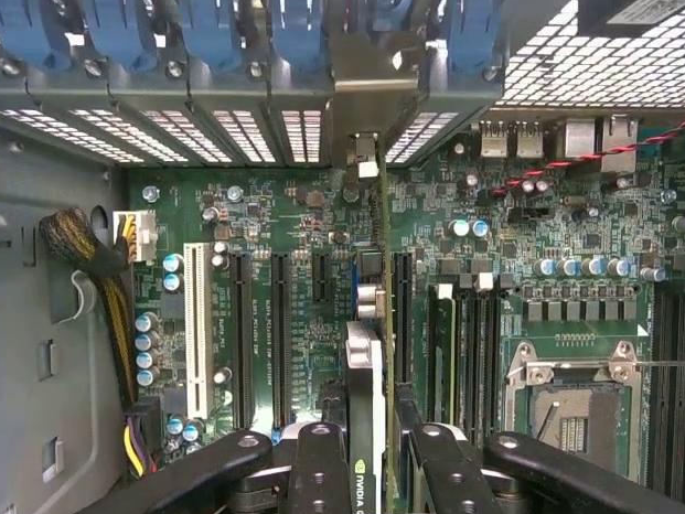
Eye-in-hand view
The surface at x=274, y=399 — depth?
About 0.222 m.
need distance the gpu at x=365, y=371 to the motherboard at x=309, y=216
About 0.108 m.
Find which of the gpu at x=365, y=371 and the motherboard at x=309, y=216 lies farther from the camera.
The motherboard.
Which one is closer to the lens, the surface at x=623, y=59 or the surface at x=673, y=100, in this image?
The surface at x=623, y=59.
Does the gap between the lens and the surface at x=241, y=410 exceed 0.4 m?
No.
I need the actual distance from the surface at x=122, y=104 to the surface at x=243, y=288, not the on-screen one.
About 0.114 m.
